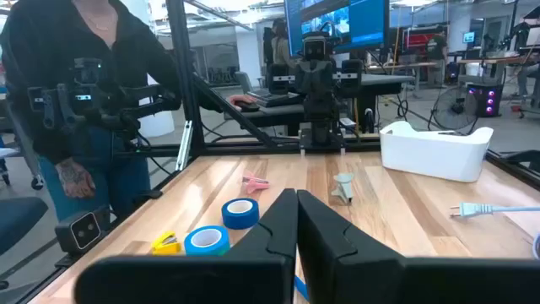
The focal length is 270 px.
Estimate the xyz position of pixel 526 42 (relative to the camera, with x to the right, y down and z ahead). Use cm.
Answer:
(370.4, -160.3, 397.0)

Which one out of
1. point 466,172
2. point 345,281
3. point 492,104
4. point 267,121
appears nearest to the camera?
point 345,281

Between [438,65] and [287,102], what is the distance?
14.186 feet

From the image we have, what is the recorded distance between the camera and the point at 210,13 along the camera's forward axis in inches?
166.69

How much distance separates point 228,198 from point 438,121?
161.93 inches

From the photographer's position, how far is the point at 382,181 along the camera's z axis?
0.56 m

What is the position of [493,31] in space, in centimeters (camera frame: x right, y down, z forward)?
(346.9, -189.4, 425.4)

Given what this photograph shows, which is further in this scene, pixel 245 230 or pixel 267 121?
pixel 267 121

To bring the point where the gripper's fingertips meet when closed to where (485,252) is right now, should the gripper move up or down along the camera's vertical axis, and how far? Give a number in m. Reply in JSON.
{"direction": "down", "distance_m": 0.107}

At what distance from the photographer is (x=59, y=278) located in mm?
362

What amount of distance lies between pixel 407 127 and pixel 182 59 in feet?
2.00

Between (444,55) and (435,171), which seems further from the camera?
(444,55)

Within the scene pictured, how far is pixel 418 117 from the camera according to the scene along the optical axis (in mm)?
4017

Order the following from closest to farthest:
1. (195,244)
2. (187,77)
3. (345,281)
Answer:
(345,281) < (195,244) < (187,77)

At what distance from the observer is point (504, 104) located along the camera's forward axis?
14.367 ft

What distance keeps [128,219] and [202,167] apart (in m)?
0.25

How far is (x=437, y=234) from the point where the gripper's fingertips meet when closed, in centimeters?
37.1

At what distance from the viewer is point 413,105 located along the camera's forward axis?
4418mm

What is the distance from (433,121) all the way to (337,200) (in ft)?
13.74

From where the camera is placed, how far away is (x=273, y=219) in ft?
0.26

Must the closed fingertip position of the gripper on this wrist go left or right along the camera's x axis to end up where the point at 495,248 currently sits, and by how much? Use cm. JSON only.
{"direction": "right", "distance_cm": 27.8}

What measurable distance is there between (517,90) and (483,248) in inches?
208.97

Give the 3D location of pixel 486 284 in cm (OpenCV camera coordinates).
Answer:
(2.9, 1.7, 3.6)

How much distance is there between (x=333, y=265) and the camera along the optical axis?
0.06 meters

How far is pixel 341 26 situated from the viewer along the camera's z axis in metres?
1.09

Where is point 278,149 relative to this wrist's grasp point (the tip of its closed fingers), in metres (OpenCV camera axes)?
(0.013, -0.028, 0.669)

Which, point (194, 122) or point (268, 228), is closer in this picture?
point (268, 228)
